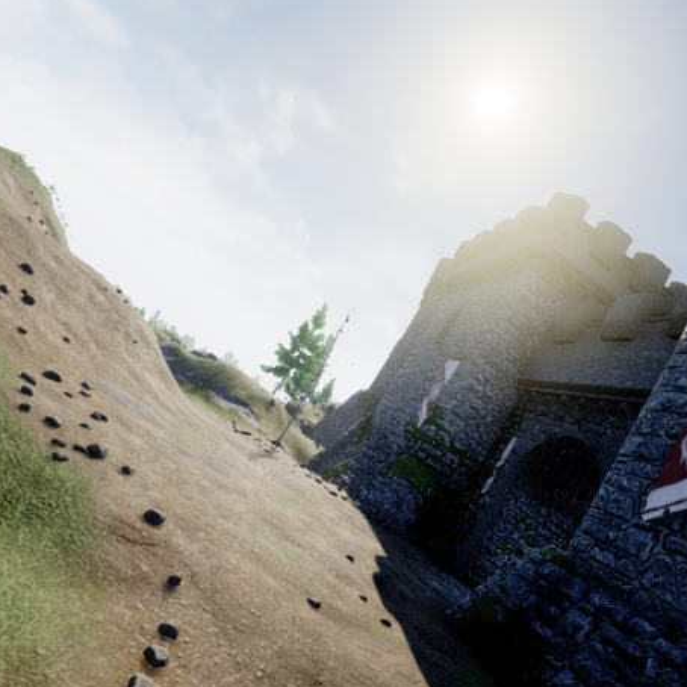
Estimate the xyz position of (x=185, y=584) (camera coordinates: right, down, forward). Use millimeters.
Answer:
(-1839, 2807, 5733)

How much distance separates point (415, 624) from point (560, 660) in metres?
2.71

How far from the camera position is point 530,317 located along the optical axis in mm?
22531

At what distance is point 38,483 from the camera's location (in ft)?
19.8

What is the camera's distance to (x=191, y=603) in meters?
5.50

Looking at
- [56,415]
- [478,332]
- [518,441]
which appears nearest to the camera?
[56,415]

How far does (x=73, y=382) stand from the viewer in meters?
10.3

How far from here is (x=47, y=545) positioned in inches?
205

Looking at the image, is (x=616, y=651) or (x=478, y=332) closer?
(x=616, y=651)

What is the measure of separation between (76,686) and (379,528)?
14.6 m

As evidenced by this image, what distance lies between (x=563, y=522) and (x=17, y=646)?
20309 millimetres

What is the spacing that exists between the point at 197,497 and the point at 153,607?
3357mm

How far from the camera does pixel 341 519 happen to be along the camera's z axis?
14728mm

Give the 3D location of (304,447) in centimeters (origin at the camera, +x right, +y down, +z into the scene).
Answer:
(-258, 696, 3281)

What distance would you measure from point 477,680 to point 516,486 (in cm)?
1168

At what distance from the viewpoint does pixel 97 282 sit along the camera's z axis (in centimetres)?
1677

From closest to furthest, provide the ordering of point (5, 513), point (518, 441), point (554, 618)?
1. point (5, 513)
2. point (554, 618)
3. point (518, 441)

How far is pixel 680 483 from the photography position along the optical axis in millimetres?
9712

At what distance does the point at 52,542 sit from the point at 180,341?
136ft

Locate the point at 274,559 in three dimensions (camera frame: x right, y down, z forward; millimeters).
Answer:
(-1120, 3513, 8006)

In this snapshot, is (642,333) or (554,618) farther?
(642,333)

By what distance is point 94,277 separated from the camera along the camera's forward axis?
16.9 metres

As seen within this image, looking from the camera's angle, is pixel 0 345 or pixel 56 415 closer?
pixel 56 415
